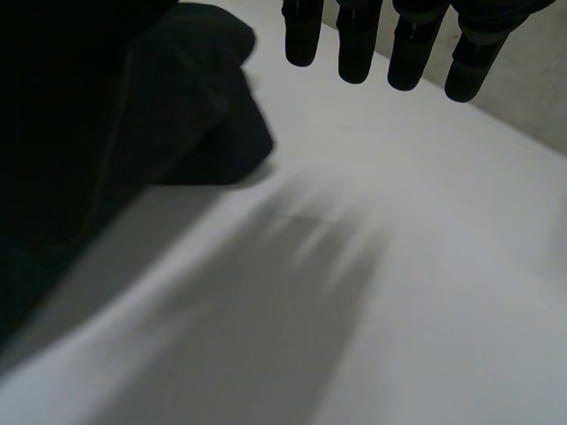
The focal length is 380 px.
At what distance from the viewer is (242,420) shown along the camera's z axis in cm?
16.1

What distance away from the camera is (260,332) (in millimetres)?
194

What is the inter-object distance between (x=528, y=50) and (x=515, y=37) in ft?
0.094

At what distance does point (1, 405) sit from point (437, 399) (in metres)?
0.197

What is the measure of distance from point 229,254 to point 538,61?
23.39 inches

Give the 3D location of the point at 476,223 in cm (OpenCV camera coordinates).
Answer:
(17.5, 1.0, 34.2)

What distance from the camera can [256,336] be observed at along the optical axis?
7.54 inches

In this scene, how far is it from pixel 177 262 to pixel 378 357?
121 mm

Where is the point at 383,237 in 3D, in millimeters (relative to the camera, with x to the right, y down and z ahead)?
(74, 19, 281)

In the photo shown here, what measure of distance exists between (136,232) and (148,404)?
9.4 centimetres

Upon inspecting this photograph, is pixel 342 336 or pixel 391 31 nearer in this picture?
pixel 342 336

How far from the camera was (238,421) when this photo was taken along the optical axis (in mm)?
161

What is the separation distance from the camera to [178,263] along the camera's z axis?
0.687 ft

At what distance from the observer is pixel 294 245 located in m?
0.247

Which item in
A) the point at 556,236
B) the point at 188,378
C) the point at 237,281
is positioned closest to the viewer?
the point at 188,378

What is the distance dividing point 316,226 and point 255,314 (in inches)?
3.44

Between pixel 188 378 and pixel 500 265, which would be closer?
pixel 188 378

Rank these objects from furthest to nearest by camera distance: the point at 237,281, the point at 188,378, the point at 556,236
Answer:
the point at 556,236 → the point at 237,281 → the point at 188,378

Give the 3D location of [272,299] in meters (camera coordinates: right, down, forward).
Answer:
(-0.006, 0.048, 0.211)

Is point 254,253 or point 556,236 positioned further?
point 556,236

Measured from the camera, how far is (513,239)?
0.342 meters

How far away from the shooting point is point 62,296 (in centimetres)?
17.6

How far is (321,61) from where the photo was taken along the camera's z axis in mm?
520
